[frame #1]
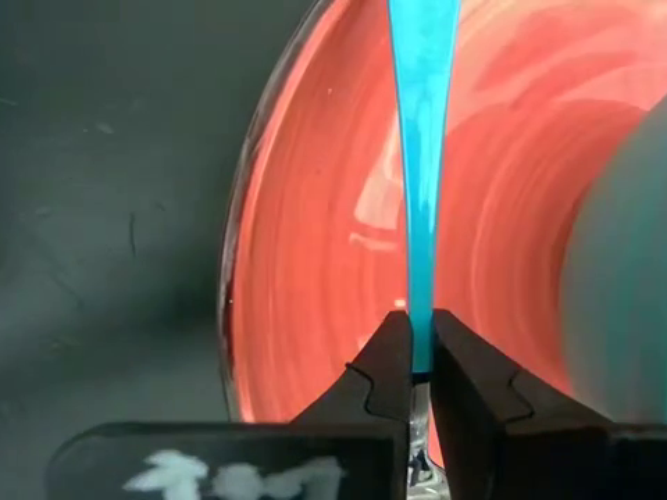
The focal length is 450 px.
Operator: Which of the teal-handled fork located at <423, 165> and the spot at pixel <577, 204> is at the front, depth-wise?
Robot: teal-handled fork located at <423, 165>
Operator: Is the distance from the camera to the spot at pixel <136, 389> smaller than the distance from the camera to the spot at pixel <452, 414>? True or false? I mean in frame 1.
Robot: false
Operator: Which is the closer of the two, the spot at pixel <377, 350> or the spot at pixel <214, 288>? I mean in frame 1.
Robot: spot at pixel <377, 350>
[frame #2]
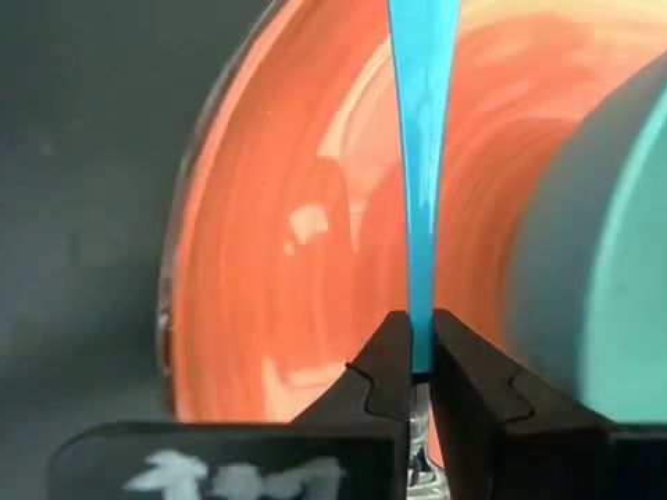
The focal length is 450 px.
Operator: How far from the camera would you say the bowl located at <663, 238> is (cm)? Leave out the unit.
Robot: 12.6
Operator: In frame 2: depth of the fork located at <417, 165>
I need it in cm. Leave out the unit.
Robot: 8.5
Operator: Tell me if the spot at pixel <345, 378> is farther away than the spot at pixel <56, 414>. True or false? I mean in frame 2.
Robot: false
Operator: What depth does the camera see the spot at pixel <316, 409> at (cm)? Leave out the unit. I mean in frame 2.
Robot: 6.2
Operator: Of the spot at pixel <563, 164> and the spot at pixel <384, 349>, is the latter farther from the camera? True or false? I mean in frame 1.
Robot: false
